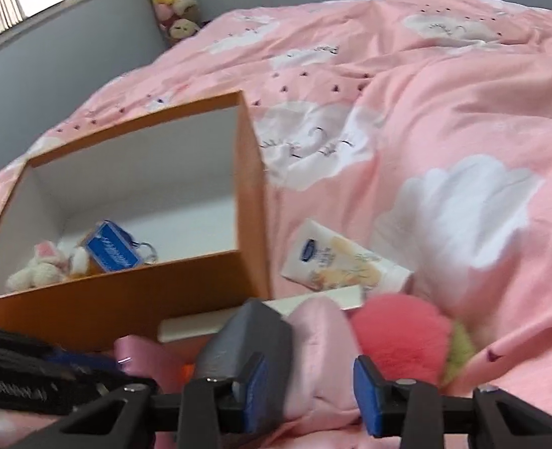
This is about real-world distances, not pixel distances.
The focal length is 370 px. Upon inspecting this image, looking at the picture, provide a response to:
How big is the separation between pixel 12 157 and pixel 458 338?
1754 mm

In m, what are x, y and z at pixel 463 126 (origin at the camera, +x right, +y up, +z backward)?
(0.159, 0.090, -0.291)

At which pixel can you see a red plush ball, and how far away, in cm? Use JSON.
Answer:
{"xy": [398, 337], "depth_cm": 22.7}

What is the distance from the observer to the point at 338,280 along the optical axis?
1.025 feet

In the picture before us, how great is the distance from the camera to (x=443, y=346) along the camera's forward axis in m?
0.220

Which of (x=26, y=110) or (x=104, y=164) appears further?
(x=26, y=110)

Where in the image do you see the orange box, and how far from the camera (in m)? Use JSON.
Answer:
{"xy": [117, 297], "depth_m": 0.271}

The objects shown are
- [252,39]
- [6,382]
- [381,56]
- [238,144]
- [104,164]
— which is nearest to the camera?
[6,382]

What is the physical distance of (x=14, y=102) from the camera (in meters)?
1.319

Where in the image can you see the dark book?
(242, 347)

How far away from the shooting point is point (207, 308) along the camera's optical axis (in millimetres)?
286

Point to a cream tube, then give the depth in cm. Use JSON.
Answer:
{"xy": [343, 262], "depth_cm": 31.6}

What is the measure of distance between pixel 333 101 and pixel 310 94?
0.036 metres

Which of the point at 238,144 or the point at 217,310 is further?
the point at 238,144

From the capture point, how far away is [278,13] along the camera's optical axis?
1214 millimetres

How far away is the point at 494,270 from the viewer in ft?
0.715

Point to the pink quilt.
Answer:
(519, 111)

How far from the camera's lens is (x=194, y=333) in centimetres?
27.1

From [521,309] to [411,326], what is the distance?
0.075 metres

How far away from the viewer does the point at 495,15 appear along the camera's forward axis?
2.532 ft

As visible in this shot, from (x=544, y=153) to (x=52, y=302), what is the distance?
0.405 metres

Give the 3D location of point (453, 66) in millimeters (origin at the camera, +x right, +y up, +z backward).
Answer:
(202, 193, -382)
